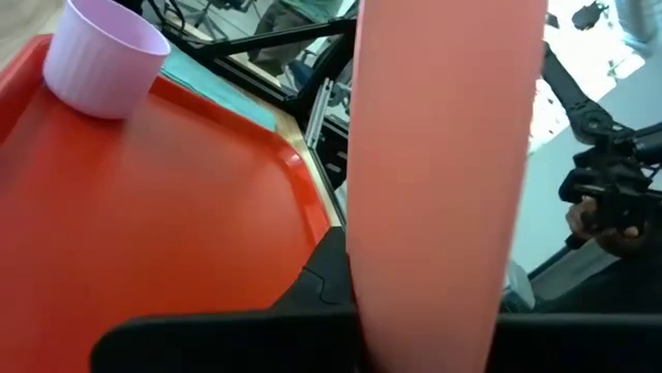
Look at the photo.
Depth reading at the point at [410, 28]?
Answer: 5.2 centimetres
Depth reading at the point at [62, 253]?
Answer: 22.8 centimetres
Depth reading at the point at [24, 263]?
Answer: 20.9 centimetres
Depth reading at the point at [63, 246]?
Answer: 23.2 centimetres
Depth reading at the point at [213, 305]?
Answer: 27.8 centimetres
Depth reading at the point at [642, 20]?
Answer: 255.5 centimetres
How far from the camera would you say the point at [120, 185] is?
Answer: 30.1 centimetres
